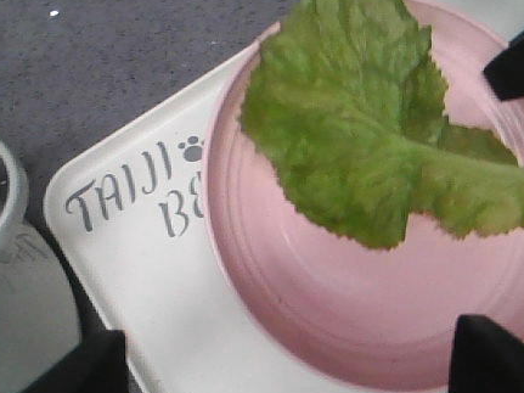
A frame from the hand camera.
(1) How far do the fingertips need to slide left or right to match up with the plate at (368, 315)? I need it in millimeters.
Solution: 54 right
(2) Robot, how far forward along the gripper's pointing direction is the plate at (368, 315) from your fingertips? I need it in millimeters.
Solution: 216
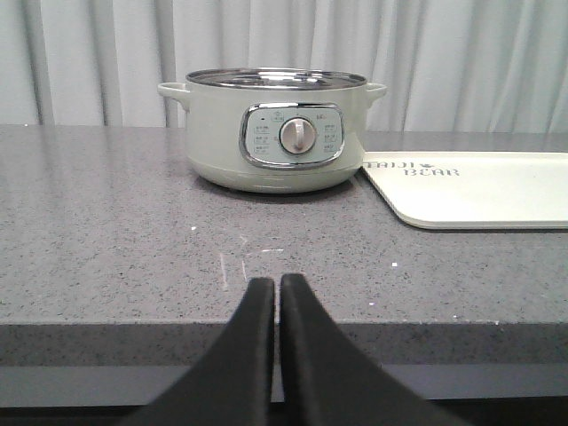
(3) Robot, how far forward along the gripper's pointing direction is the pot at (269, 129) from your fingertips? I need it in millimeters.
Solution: 376
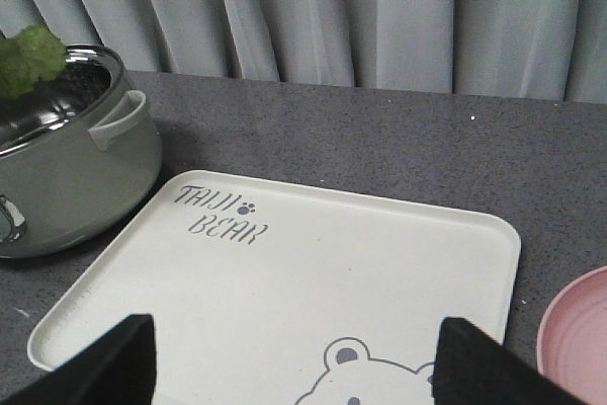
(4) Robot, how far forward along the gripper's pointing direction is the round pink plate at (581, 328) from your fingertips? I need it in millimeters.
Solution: 209
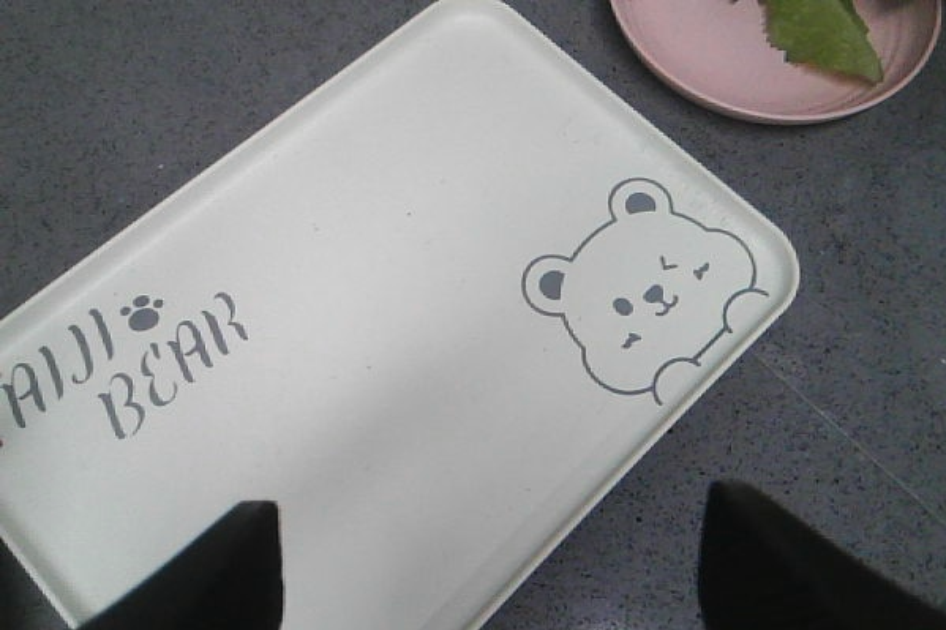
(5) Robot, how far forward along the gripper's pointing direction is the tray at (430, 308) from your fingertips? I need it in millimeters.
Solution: 286
